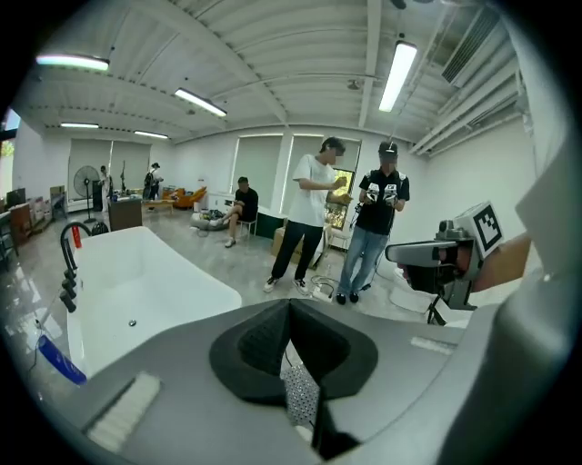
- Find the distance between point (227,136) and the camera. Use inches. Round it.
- From the viewpoint of this photo, point (227,136) is 141 in away.
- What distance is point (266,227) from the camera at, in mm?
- Looking through the camera, point (266,227) is about 3004 mm away.
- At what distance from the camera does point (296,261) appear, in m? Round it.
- Point (296,261) lies at roughly 2.14 m from the camera.
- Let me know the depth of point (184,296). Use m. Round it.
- The camera is separated from point (184,296) by 0.50 m.
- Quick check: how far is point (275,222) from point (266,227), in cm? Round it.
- The 3D distance between point (275,222) and point (266,227) comes to 26 cm.
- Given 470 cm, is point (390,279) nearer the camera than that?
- Yes
